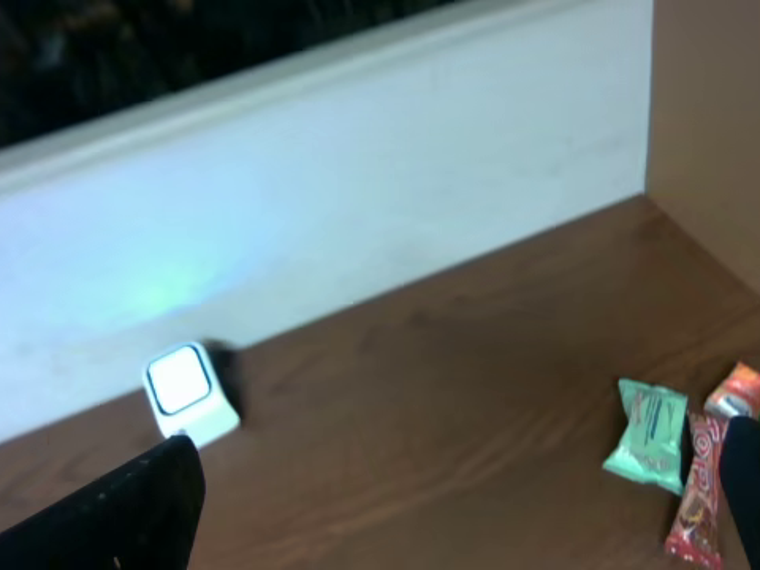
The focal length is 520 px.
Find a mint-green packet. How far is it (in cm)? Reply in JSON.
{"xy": [646, 458], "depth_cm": 57.8}
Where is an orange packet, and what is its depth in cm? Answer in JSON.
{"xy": [744, 393], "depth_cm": 61.8}
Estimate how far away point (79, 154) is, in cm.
57.1
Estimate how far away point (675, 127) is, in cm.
76.1
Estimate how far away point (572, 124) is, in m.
0.772
